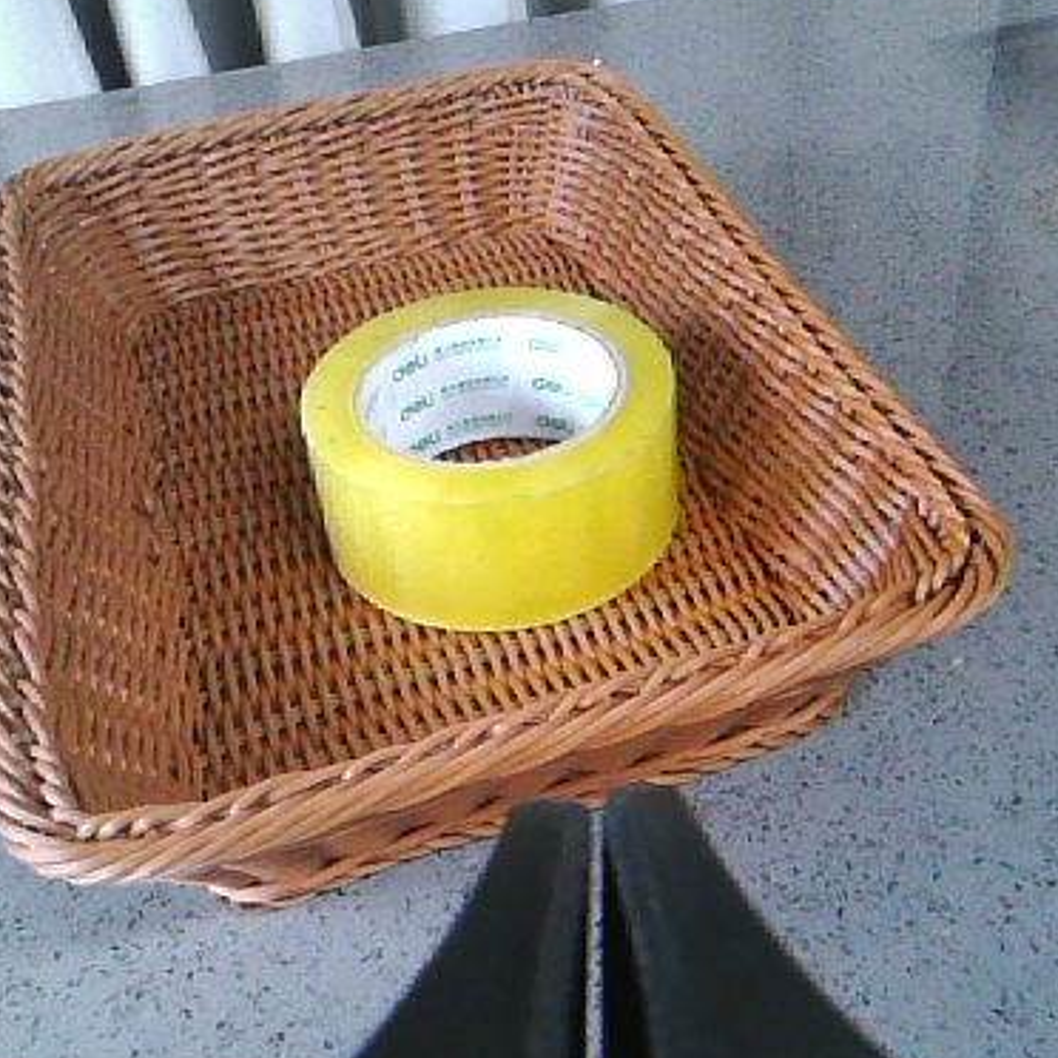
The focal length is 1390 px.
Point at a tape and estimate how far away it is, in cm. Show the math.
Location: (521, 541)
Edge pixels: (311, 460), (675, 460)
Size in pixels = 675 − 311 = 364 px
True size ≈ 10.2 cm
Distance = focal length × true size / size in pixels = 1390 × 10.2 / 364 = 39.0 cm
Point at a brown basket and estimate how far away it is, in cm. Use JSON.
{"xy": [206, 718], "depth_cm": 37.9}
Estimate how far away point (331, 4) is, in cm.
72.3
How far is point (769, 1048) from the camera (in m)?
0.07
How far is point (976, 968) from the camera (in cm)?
32.6
